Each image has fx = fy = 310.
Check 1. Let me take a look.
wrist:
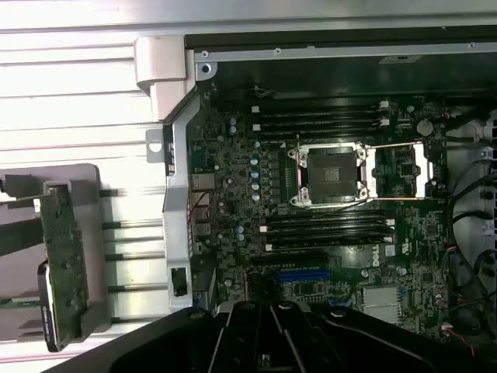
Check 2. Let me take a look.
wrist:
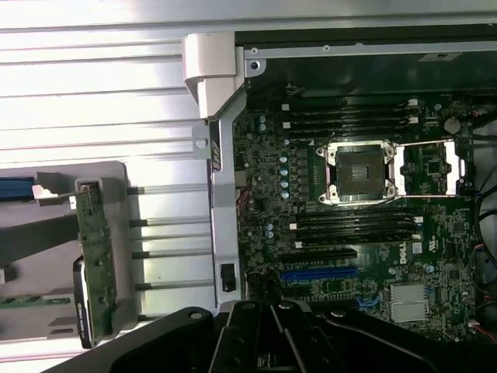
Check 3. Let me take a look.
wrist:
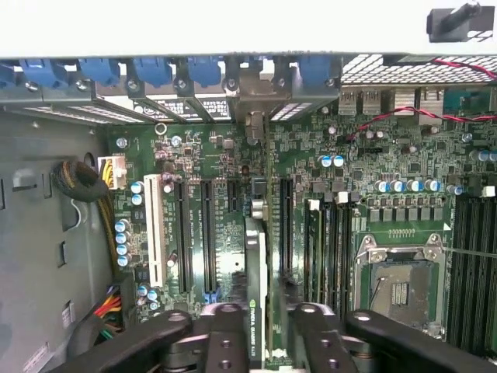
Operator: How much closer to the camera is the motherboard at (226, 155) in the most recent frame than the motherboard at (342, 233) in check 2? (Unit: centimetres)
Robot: 13 cm
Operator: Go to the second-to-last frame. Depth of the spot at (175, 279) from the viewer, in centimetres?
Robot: 38 cm
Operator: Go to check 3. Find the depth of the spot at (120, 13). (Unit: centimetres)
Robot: 8 cm
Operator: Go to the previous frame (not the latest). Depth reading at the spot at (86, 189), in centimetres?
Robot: 31 cm
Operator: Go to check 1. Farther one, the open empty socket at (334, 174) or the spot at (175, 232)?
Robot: The open empty socket at (334, 174)
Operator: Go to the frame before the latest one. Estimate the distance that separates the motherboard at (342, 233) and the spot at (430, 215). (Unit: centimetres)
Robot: 11 cm
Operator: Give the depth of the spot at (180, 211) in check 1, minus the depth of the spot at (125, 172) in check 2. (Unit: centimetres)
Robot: -16 cm
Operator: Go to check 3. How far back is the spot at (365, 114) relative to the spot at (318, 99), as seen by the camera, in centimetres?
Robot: 9 cm
